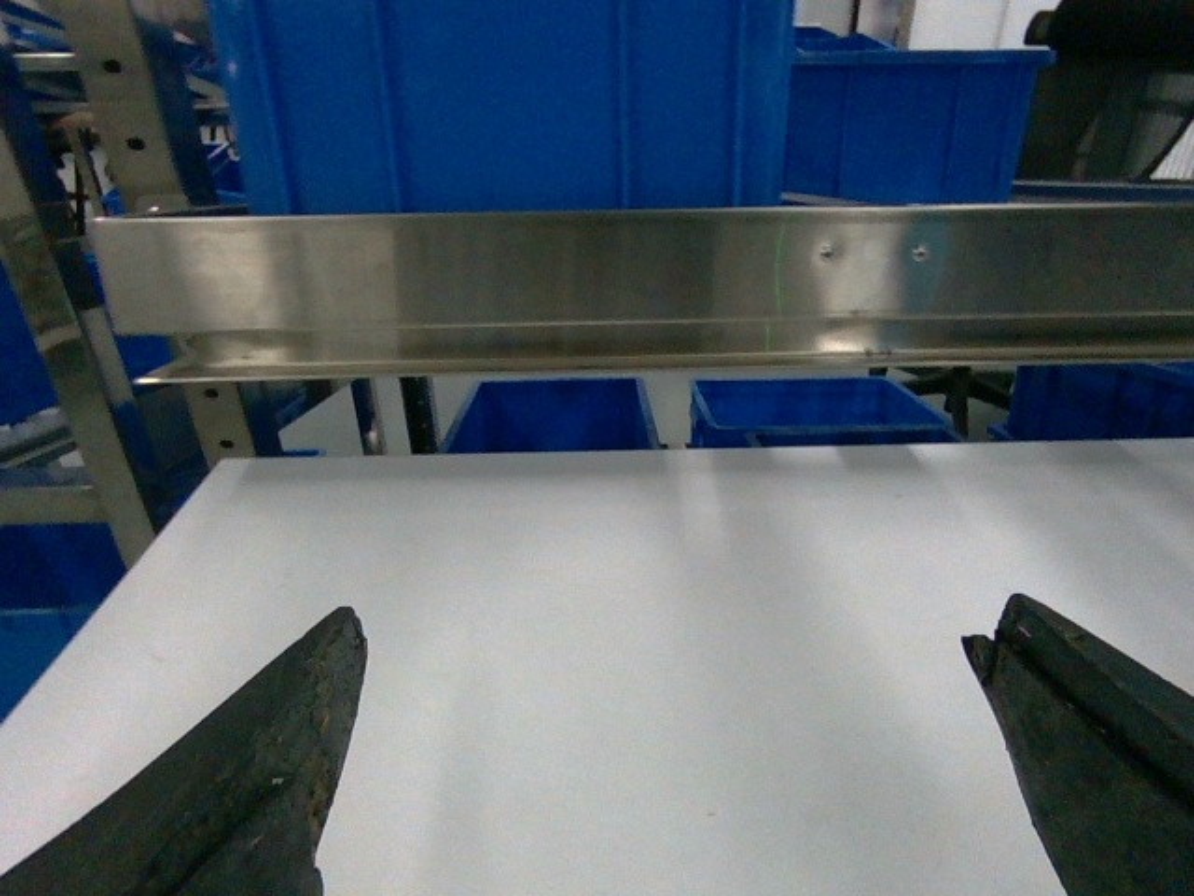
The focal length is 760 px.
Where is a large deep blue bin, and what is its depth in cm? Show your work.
Pixel: (370, 103)
Opposite edges: (232, 106), (784, 106)
Size in pixels = 784 - 232 = 552 px
True size ≈ 31.6 cm
Distance = focal length · true size / size in pixels = 760 · 31.6 / 552 = 43.5 cm
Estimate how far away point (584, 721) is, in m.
0.350
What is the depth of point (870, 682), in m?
0.371
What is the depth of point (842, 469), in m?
0.548
